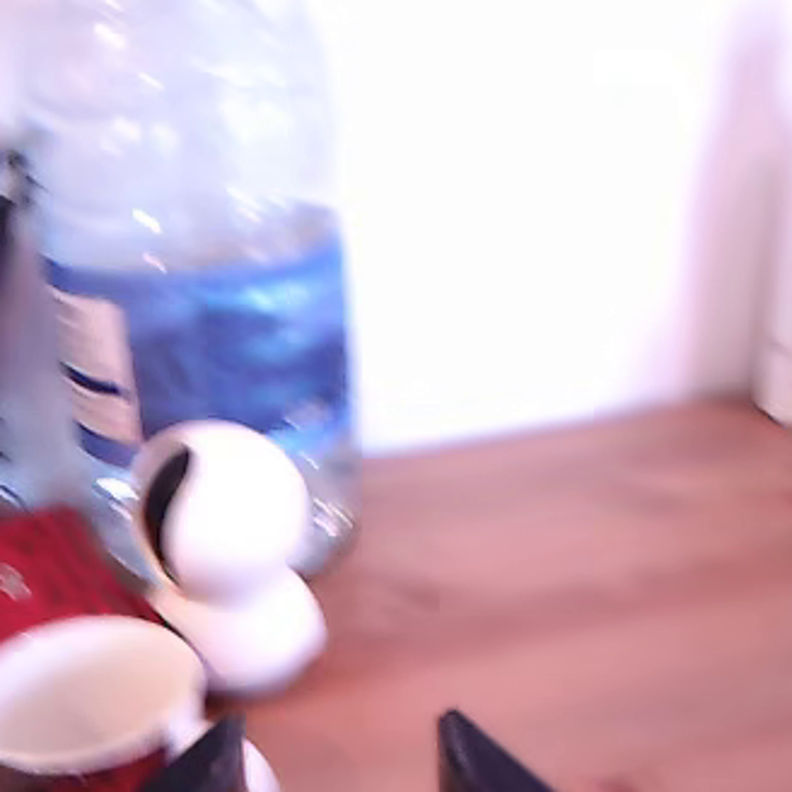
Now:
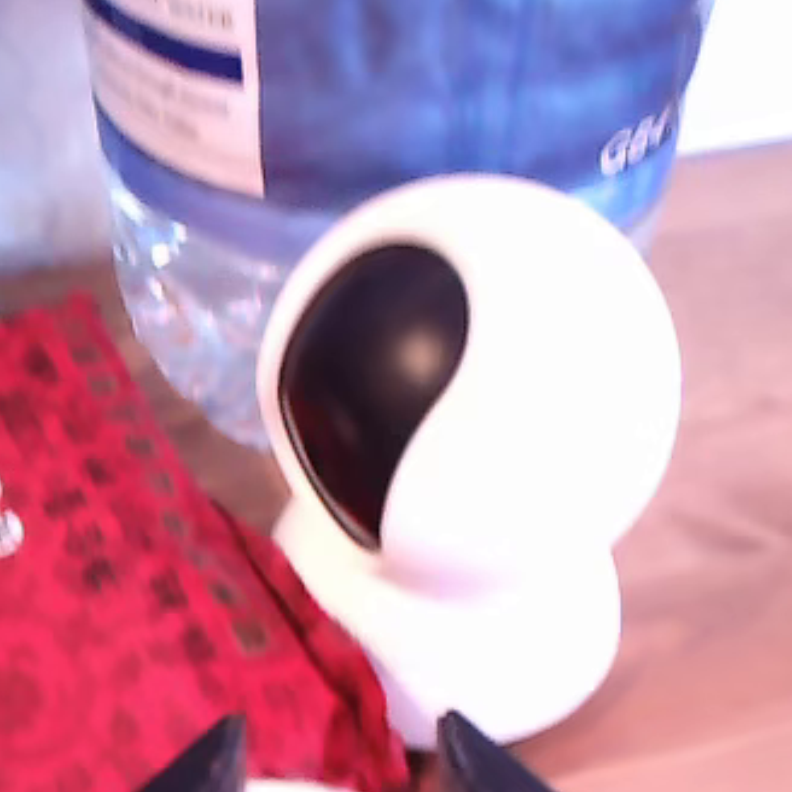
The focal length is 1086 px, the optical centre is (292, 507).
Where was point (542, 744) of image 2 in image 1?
[276, 696]
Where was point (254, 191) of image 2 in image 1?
[137, 442]
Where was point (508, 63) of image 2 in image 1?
[232, 381]
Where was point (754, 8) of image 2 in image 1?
[460, 353]
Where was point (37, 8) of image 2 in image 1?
[47, 377]
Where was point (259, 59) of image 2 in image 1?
[136, 388]
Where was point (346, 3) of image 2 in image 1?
[163, 363]
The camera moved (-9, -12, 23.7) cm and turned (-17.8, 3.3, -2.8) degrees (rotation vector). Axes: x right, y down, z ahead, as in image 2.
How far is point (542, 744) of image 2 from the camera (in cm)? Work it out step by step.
Match in image 1: (276, 696)
Lens distortion: small
Without the rotation = (276, 696) rotated by (17.8, -3.3, 2.8) degrees = (212, 353)
Shift in y = 353 - 744 = -391 px
Pixels from centre = 353 - 507 = -154 px
Depth = (focal length · move down - pixels from centre · move ahead) / shift = (1086 · (-12) - (-154) · 23.7) / (-391) = (-13032 - (-3649.8)) / (-391) = -9382.2 / (-391) = 24.0 cm
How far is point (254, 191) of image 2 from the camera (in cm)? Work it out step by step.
Match in image 1: (137, 442)
Lens distortion: small
Without the rotation = (137, 442) rotated by (17.8, -3.3, 2.8) degrees = (71, 73)
Shift in x = 71 - 254 = -183 px
Pixels from centre = 71 - 292 = -221 px
Depth = (focal length · move right - pixels from centre · move ahead) / shift = (1086 · (-9) - (-221) · 23.7) / (-183) = (-9774 - (-5237.7)) / (-183) = -4536.3 / (-183) = 24.8 cm
